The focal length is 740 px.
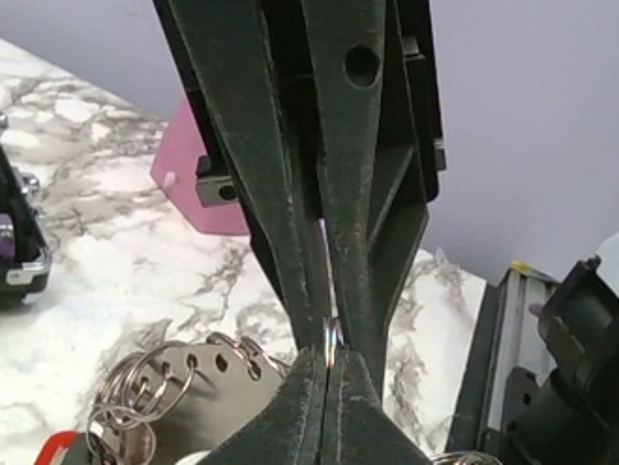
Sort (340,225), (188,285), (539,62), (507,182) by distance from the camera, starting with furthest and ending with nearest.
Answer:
(507,182) > (539,62) > (188,285) > (340,225)

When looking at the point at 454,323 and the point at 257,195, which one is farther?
the point at 454,323

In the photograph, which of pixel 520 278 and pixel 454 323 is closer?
pixel 454 323

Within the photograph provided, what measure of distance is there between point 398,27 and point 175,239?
43.2 cm

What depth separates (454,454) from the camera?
18.95 inches

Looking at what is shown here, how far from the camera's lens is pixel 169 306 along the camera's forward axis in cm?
51.7

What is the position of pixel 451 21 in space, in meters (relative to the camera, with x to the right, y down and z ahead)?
(0.136, -0.201, 0.707)

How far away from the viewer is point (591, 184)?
2.361 ft

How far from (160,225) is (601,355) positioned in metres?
0.354

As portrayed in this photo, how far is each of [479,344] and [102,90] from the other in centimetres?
46.7

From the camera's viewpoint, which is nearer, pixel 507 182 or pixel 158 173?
pixel 158 173

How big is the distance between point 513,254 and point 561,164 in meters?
0.110

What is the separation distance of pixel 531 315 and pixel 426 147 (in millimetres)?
540

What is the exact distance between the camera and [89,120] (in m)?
0.719

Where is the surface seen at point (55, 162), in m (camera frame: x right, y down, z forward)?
(-0.210, -0.058, 0.630)

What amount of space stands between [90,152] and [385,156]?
0.513 metres

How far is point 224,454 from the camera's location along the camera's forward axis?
92 millimetres

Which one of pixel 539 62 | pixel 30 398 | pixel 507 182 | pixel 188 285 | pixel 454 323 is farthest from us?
pixel 507 182

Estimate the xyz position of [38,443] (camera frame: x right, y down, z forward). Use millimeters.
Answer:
(-138, 108, 377)

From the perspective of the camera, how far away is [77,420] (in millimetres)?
400

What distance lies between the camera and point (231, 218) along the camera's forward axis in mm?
626

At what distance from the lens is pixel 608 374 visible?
42.4cm

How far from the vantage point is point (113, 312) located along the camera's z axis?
1.605 ft
